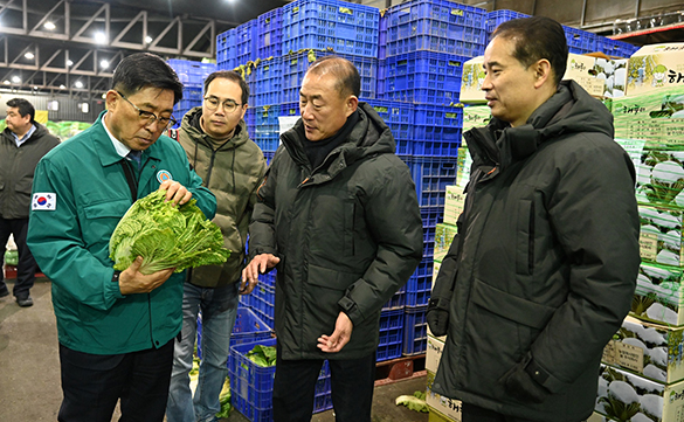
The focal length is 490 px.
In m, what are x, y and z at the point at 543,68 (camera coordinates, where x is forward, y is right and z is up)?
(1.64, 0.67, 0.48)

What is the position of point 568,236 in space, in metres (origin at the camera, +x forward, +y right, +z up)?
(1.49, 0.68, -0.08)

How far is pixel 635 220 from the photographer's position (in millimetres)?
1471

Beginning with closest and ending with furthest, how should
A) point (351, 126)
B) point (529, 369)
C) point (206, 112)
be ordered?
point (529, 369) → point (351, 126) → point (206, 112)

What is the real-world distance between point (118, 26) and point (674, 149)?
1300 cm

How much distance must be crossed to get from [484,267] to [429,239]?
7.51 feet

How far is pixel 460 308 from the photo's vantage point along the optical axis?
70.1 inches

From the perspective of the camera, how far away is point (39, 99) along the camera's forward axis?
17.6 meters

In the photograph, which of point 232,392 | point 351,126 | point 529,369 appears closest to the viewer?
point 529,369

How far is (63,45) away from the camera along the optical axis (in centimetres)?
1187

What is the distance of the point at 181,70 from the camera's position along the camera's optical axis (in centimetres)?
572

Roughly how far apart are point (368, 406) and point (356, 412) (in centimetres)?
8

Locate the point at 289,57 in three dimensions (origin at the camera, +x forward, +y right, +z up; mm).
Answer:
(3815, -406, 1183)

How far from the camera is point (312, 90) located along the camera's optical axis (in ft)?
6.87

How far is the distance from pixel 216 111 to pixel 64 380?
1520 mm

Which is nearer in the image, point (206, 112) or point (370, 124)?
point (370, 124)

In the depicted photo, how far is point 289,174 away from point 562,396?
1405 mm

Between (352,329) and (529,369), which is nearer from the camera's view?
(529,369)

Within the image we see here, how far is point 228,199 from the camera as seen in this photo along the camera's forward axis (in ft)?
9.15

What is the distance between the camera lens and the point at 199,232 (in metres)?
1.92

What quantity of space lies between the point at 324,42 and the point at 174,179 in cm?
204

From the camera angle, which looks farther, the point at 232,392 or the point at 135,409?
the point at 232,392

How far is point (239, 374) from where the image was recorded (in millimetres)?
3372
